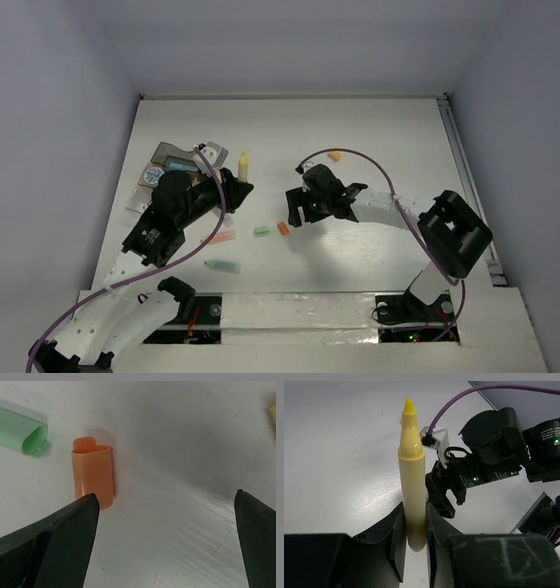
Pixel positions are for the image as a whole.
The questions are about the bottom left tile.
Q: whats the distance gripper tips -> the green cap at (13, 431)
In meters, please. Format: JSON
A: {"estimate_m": 0.107}
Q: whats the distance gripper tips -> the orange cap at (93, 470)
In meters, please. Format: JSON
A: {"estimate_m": 0.050}
